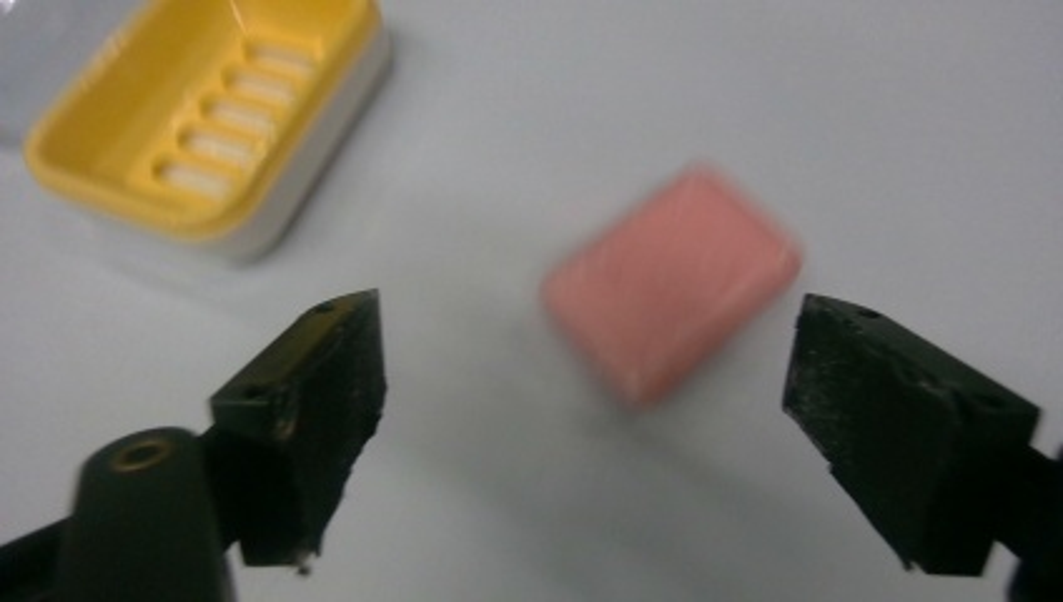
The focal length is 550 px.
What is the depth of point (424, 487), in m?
0.179
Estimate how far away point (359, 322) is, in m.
0.088
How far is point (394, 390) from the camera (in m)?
0.192
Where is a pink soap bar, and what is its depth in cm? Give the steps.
Position in the image: (658, 292)
Endpoints: (588, 352), (751, 207)
Size in the image = √((751 - 588)² + (352 - 207)²) = 218 px
Physical size ≈ 7.4 cm
Depth = focal length · physical size / size in the image = 550 · 7.4 / 218 = 18.7 cm
